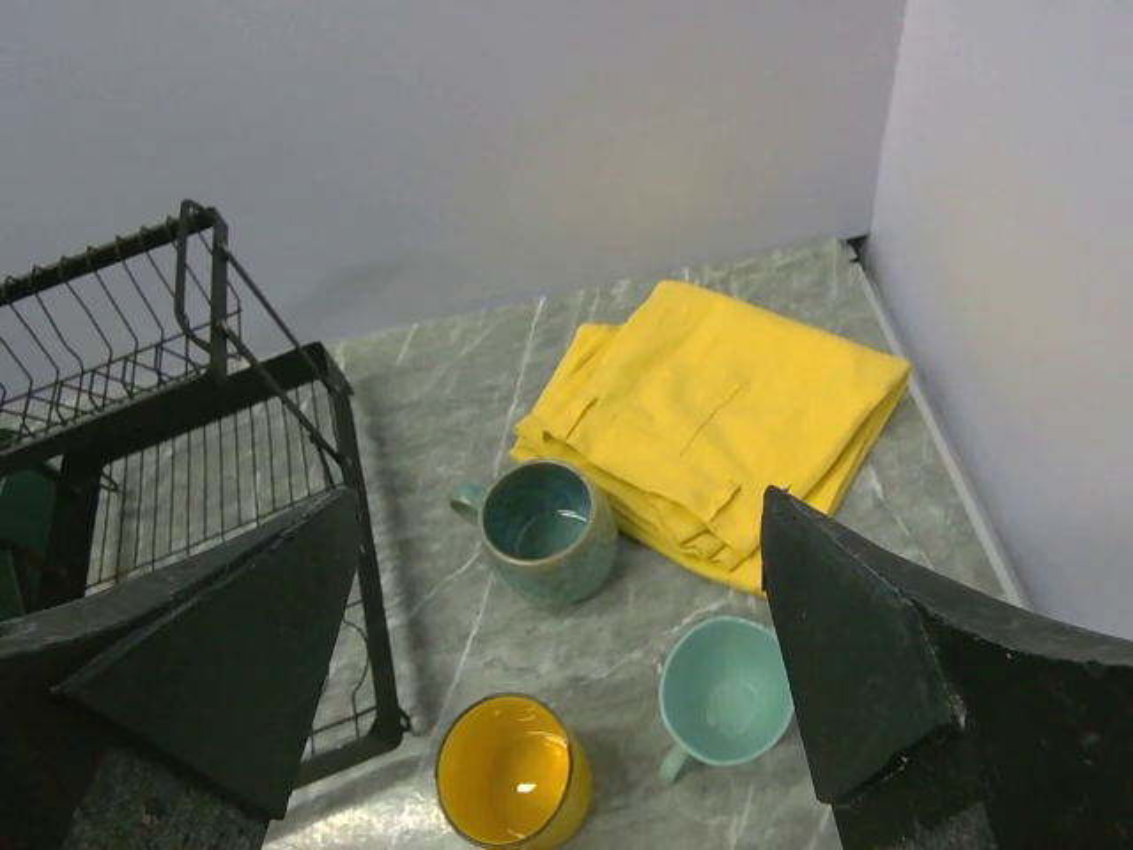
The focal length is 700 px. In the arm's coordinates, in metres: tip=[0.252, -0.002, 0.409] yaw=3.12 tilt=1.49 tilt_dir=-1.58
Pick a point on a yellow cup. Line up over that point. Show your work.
Yellow cup: pixel (514, 769)
Going straight down, the gripper lands at: (699, 785)
Gap right in the picture ≈ -0.129 m
Gap up in the picture ≈ 0.011 m
Picture right, in the arm's axes = (cos(yaw), sin(yaw)) = (cos(3.12), sin(3.12)) = (-1.000, 0.022)
Picture up, in the arm's axes = (-sin(yaw), cos(yaw)) = (-0.022, -1.000)
Move = gap right × picture right + gap up × picture up = -0.129 × (-1.000, 0.022) + 0.011 × (-0.022, -1.000) = (0.129, -0.014) m
Target = tip + move = (0.252, -0.002) + (0.129, -0.014) = (0.381, -0.016) m
Length of the move = √(0.129² + (-0.014)²) = 0.130 m
Already lined up (within 0.02 m)? 0.130 ≥ 0.02, so no
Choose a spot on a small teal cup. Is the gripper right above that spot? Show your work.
Small teal cup: pixel (726, 691)
Going straight down, the gripper lands at: (699, 785)
Gap right in the picture ≈ 0.026 m
Gap up in the picture ≈ 0.053 m
Picture right, in the arm's axes = (cos(yaw), sin(yaw)) = (cos(3.12), sin(3.12)) = (-1.000, 0.022)
Picture up, in the arm's axes = (-sin(yaw), cos(yaw)) = (-0.022, -1.000)
Move = gap right × picture right + gap up × picture up = 0.026 × (-1.000, 0.022) + 0.053 × (-0.022, -1.000) = (-0.027, -0.052) m
Target = tip + move = (0.252, -0.002) + (-0.027, -0.052) = (0.225, -0.054) m
Length of the move = √((-0.027)² + (-0.052)²) = 0.059 m
Lined up (within 0.02 m)? 0.059 ≥ 0.02, so no
